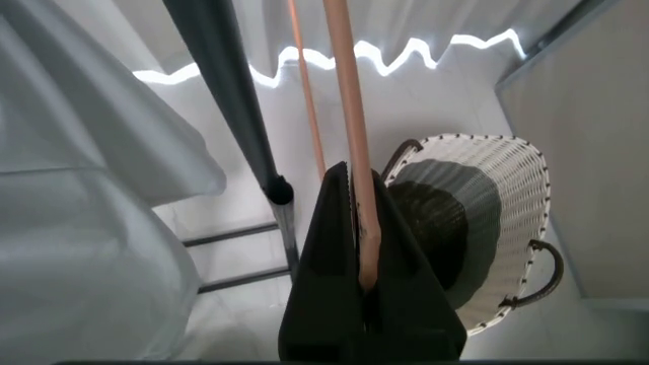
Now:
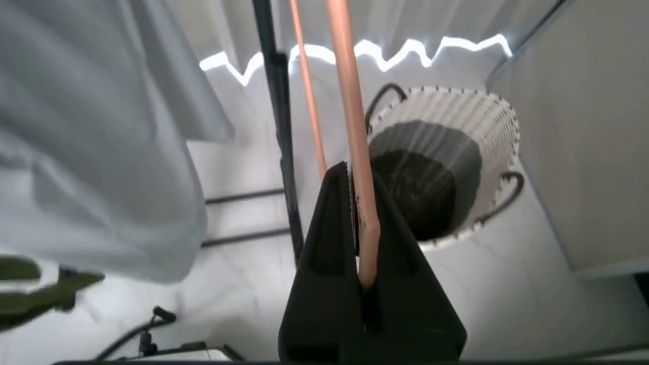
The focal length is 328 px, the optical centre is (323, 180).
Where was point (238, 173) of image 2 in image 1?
[228, 206]
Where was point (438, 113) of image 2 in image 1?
[454, 154]
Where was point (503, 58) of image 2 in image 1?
[514, 58]
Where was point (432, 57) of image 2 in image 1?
[437, 59]
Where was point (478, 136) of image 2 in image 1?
[497, 176]
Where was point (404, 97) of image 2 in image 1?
[421, 148]
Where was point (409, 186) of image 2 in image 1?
[415, 212]
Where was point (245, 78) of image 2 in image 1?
hidden
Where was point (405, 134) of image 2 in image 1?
[415, 170]
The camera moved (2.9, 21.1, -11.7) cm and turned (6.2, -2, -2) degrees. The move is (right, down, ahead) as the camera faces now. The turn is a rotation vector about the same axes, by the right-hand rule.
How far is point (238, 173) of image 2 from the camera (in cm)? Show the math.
Match in image 1: (228, 206)
Lens distortion: small
Without the rotation = (228, 206) rotated by (-6.2, 2, 2) degrees = (238, 239)
Shift in y = 239 - 173 = 66 px
Pixels from centre = 239 - 180 = 59 px
Depth = (focal length * move down - pixels from centre * move ahead) / shift = (328 * 21.1 - 59 * (-11.7)) / 66 = (6920.8 - (-690.3)) / 66 = 7611.1 / 66 = 115.3 cm
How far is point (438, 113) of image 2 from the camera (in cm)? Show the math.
Match in image 1: (454, 154)
Lens distortion: small
Without the rotation = (454, 154) rotated by (-6.2, 2, 2) degrees = (467, 194)
Shift in y = 194 - 113 = 81 px
Pixels from centre = 194 - 180 = 14 px
Depth = (focal length * move down - pixels from centre * move ahead) / shift = (328 * 21.1 - 14 * (-11.7)) / 81 = (6920.8 - (-163.8)) / 81 = 7084.6 / 81 = 87.5 cm
